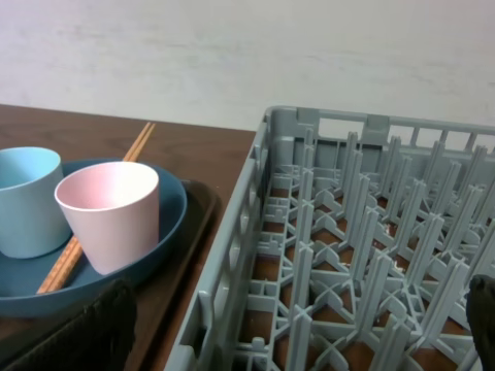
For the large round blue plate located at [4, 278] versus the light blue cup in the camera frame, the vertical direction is down.
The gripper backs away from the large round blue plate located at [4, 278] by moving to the right.
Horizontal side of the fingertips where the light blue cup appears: left
